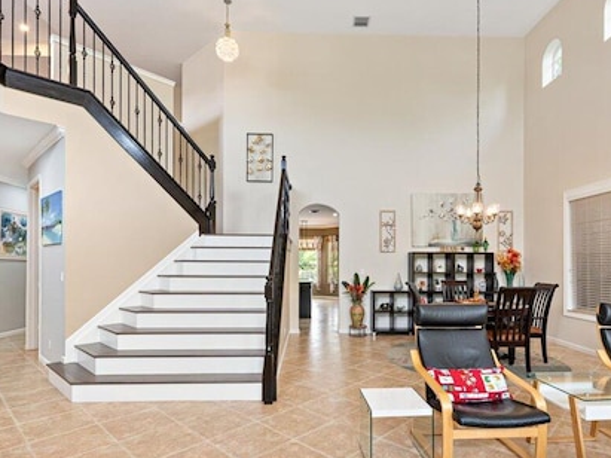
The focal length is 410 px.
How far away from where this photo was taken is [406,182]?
24.4 feet

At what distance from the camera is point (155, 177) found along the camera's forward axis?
5463mm

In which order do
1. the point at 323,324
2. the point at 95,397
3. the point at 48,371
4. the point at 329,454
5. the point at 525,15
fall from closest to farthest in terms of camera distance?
the point at 329,454
the point at 95,397
the point at 48,371
the point at 525,15
the point at 323,324

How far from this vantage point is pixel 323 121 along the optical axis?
7.53 meters

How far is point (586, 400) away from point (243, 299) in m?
3.39

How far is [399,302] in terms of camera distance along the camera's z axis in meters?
7.23

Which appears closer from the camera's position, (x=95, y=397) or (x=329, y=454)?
(x=329, y=454)

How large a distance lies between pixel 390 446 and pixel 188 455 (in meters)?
1.37

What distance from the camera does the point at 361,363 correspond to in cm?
504

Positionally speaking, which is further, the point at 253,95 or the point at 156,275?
the point at 253,95

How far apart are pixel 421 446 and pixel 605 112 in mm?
5156

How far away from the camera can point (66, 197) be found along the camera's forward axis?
4773 mm

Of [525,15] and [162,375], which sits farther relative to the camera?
[525,15]

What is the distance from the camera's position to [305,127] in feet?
24.7

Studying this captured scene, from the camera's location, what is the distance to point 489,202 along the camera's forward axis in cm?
734

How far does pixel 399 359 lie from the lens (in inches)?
206

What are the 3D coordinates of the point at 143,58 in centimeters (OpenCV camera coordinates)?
(-319, -335, 854)

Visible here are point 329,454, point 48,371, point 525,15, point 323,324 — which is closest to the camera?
point 329,454

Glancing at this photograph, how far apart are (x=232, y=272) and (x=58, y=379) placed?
218 cm

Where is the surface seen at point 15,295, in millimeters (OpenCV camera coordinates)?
(-5064, 1178, 7391)

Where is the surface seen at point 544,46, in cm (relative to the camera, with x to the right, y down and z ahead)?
(400, -302, 692)

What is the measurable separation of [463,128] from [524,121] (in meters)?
1.11

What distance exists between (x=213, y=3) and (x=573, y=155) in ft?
19.8
